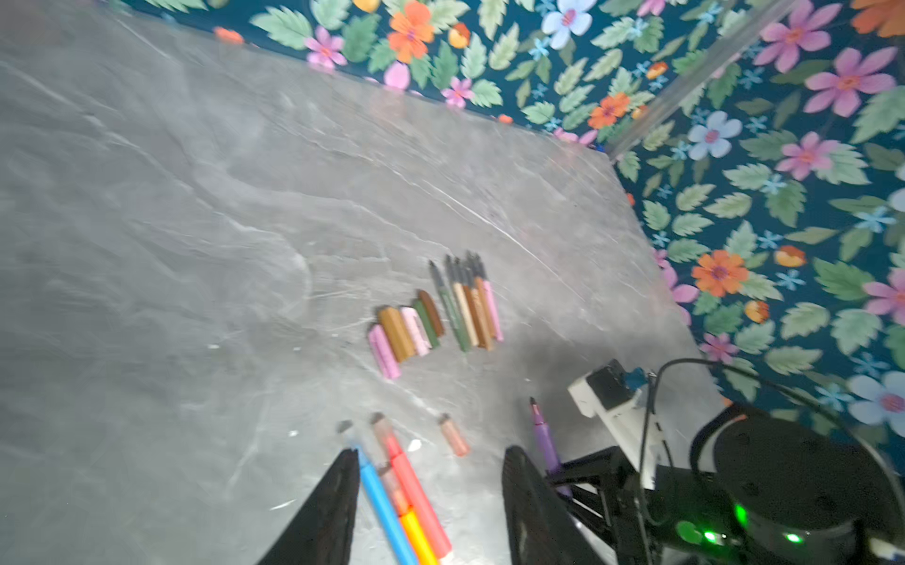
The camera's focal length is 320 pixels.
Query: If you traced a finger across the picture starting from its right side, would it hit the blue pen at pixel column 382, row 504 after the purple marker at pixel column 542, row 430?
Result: yes
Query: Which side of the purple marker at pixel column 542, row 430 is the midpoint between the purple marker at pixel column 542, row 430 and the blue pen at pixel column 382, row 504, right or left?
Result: left
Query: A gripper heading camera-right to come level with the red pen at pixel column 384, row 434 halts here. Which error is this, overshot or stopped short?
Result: overshot
